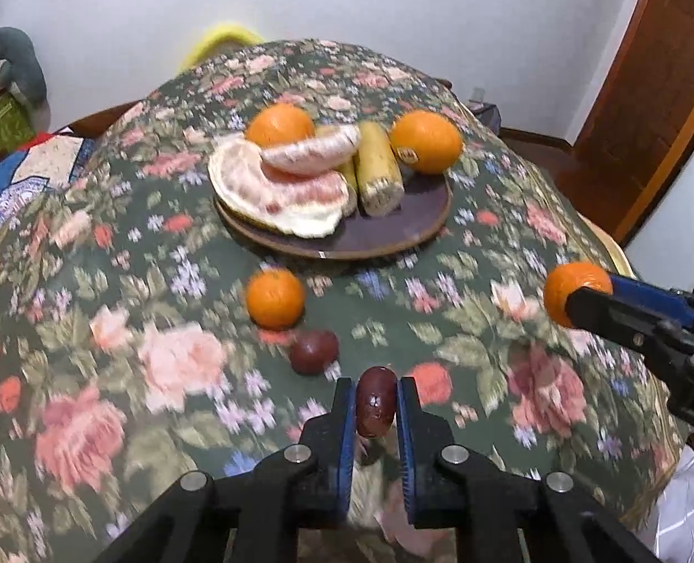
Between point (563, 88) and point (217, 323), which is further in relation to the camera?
point (563, 88)

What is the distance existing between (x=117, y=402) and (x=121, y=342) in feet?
0.125

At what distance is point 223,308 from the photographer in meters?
0.198

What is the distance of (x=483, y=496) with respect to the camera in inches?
2.34

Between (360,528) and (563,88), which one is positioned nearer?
(360,528)

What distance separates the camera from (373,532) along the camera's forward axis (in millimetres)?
114

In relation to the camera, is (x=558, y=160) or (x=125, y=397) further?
(x=558, y=160)

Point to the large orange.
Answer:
[426, 142]

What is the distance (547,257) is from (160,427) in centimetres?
32.1

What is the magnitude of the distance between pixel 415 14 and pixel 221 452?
1.679 m

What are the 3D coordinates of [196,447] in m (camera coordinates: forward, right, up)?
(0.134, -0.072, -0.075)

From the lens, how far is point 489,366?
7.15 inches

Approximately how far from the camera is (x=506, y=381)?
175mm

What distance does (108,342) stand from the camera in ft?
0.531

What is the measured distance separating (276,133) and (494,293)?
0.201 meters

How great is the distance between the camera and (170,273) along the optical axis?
208 millimetres

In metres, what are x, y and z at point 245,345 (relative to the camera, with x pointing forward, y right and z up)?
(0.181, -0.057, -0.034)

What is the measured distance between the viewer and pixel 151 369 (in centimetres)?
15.8
